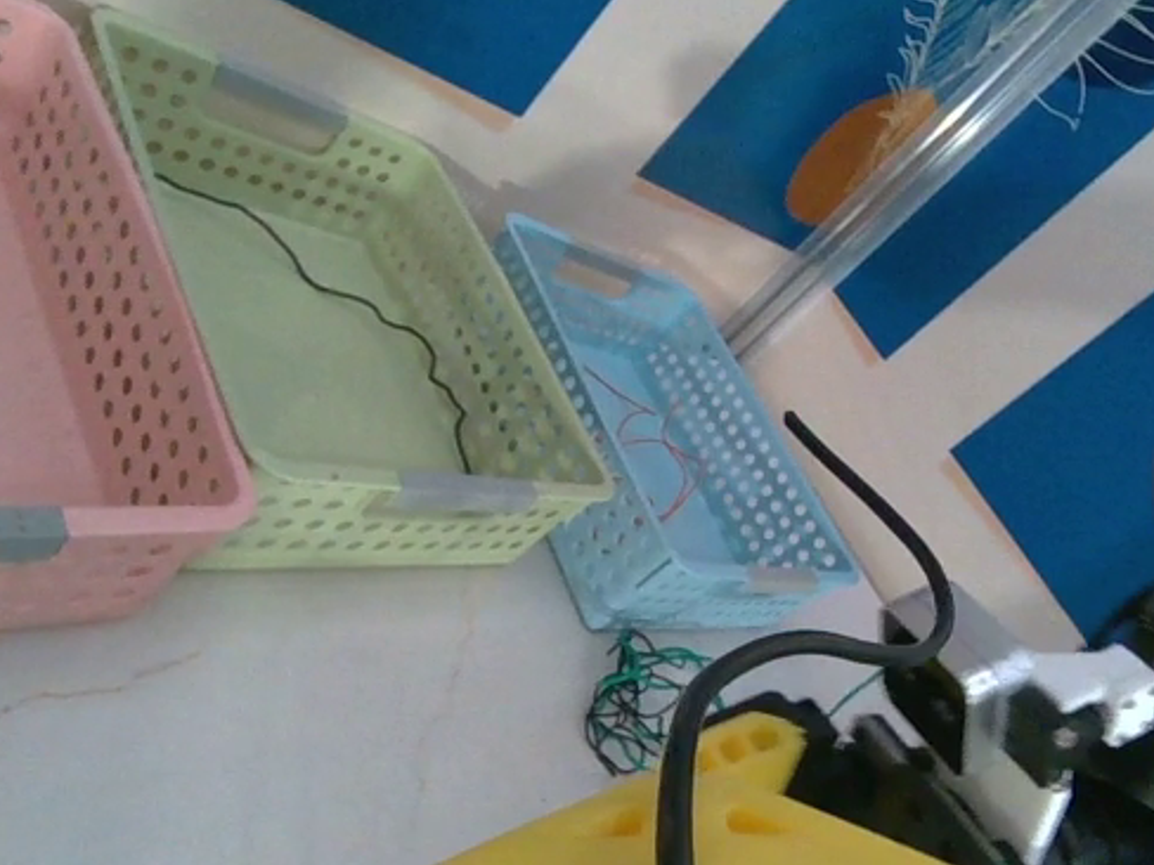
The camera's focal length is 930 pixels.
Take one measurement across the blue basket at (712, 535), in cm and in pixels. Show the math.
True span ≈ 30.7 cm
Edges: (534, 223), (736, 626)
Span in the image = sqrt((736 - 534)^2 + (626 - 223)^2) = 451 px
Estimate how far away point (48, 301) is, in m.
0.411
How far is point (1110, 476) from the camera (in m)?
0.775
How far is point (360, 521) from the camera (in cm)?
40.4
